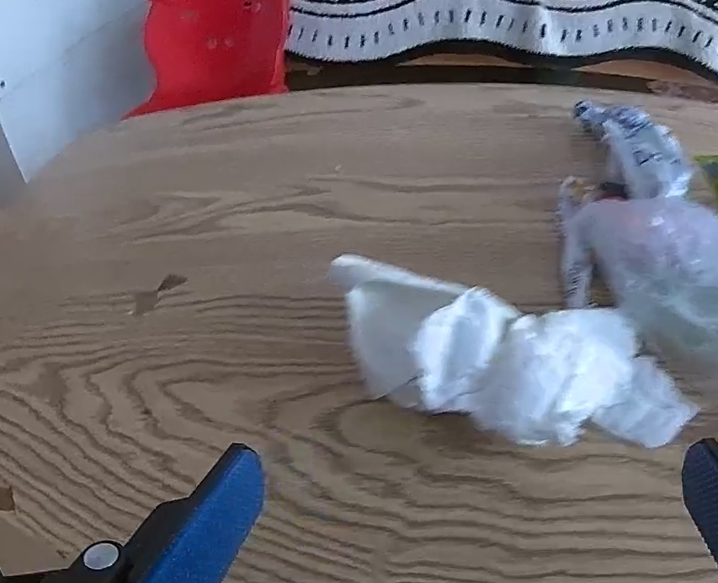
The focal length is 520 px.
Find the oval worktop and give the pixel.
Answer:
(214,345)

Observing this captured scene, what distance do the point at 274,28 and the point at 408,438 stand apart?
0.908 metres

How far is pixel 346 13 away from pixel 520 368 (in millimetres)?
959

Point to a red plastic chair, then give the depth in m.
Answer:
(214, 25), 0.935 m

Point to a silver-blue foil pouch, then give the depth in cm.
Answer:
[635,147], 27.7 cm

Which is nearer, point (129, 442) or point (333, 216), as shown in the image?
point (129, 442)

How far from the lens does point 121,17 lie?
51.91 inches

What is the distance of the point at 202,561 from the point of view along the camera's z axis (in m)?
0.084

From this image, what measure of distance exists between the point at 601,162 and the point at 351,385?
25.6cm

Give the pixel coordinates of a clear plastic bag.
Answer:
[710,294]

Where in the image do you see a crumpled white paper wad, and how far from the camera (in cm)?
(525,370), 17.8 cm

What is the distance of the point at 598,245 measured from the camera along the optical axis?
21.4cm

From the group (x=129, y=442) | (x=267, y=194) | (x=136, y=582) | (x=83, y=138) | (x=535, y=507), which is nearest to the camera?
(x=136, y=582)

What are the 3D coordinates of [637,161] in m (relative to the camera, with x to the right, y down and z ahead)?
(0.163, -0.079, 0.270)

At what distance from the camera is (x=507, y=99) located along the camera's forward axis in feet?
1.440

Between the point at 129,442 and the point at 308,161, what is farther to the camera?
the point at 308,161

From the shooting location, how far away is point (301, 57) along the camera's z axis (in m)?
1.015

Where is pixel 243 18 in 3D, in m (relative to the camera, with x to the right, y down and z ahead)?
(-0.252, -0.534, 0.913)

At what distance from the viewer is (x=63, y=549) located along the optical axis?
0.197 metres

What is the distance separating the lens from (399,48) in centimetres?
95.7

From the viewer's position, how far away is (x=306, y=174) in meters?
0.384

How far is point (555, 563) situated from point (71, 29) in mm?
1544
